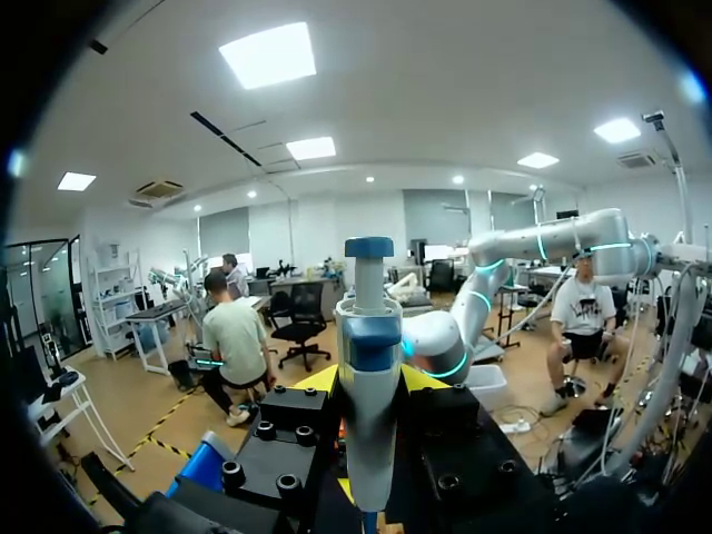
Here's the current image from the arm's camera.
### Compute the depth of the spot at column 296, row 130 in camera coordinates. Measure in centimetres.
Roughly 221.4 centimetres from the viewpoint.

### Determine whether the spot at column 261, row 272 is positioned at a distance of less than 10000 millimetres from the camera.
Yep

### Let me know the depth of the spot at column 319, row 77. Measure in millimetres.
1340 millimetres from the camera.

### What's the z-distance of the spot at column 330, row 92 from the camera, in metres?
That's 1.590 metres.

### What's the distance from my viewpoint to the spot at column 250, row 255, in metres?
That's 5.174 metres.

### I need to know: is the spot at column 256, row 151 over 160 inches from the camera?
Nope

